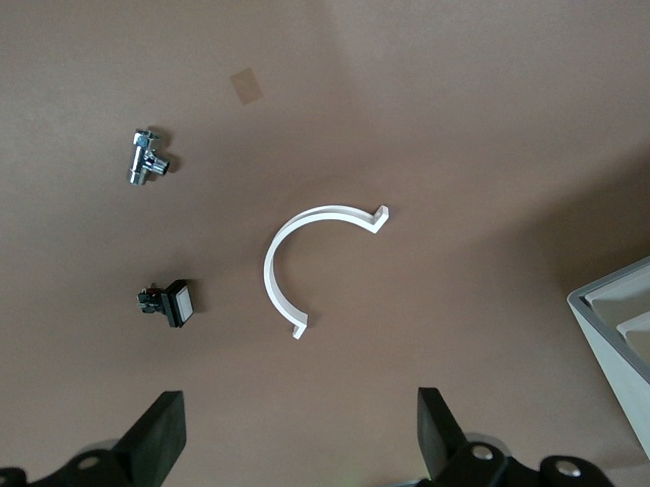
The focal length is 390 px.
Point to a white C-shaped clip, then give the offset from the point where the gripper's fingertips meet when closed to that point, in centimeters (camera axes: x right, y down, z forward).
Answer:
(272, 266), offset (-5.6, -4.0, 30.9)

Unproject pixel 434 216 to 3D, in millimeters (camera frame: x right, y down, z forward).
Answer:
(119, -35, 443)

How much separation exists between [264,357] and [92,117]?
351mm

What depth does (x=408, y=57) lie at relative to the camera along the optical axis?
0.374 meters

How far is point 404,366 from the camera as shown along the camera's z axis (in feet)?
1.764

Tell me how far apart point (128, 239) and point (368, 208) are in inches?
11.18

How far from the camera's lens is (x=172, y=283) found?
48.2cm

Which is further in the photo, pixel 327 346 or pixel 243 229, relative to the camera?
pixel 327 346

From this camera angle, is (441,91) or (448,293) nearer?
(441,91)

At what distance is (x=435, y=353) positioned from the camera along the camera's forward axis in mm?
527

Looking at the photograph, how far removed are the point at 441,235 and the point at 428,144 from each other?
107mm

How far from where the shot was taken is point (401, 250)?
462 millimetres

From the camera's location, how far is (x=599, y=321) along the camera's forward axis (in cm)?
43.7

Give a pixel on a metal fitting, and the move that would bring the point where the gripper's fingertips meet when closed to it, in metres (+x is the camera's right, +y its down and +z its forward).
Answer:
(149,157), offset (-0.176, -0.156, 0.244)

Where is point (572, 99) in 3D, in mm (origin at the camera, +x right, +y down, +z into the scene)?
(242, -147, 387)

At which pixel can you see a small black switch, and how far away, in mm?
[168, 301], 460 mm

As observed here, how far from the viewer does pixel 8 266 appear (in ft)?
1.580

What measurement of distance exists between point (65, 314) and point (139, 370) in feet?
0.405

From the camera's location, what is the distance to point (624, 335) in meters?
0.408
